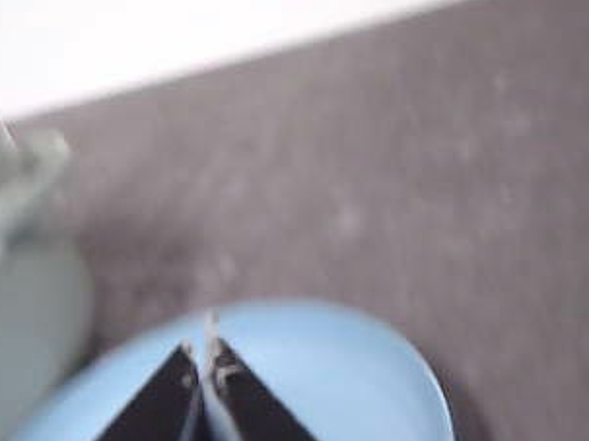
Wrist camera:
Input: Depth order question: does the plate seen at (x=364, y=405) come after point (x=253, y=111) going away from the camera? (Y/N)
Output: N
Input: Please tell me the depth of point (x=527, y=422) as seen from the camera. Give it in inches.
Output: 13.4 in
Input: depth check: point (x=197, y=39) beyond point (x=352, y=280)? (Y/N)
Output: Y
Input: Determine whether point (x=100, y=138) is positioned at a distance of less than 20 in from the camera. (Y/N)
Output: N
